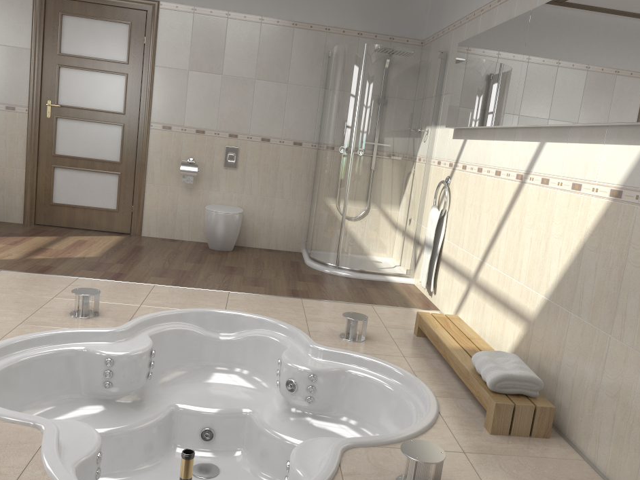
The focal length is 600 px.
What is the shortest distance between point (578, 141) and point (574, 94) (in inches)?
8.4

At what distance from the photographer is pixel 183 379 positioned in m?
3.51

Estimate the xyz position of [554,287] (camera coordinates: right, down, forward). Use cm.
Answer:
(108, 22, 275)

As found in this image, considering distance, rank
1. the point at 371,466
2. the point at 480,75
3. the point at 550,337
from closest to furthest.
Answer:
the point at 371,466, the point at 550,337, the point at 480,75

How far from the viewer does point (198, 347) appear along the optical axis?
11.7 feet

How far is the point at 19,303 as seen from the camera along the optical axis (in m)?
3.36

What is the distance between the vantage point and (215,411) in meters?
3.26

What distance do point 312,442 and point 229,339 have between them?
138 cm

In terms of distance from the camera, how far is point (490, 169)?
3673 mm

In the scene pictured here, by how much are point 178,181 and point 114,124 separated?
0.76m

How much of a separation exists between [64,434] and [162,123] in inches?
152

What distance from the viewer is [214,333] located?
3632 millimetres

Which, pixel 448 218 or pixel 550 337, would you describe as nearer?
pixel 550 337

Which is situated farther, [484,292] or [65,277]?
[65,277]

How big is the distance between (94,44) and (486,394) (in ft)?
15.2

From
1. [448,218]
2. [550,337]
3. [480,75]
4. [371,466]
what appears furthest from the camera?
[448,218]

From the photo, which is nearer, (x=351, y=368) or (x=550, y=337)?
(x=550, y=337)

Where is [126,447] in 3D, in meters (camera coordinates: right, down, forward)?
(-0.95, 1.02, 2.96)

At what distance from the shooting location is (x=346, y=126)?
4.96 m

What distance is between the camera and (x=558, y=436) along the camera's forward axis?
99.8 inches

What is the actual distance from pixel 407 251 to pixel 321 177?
99 cm

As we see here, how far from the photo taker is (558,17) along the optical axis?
282 centimetres

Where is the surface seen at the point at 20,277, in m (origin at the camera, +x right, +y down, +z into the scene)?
(-1.92, 0.24, 3.88)
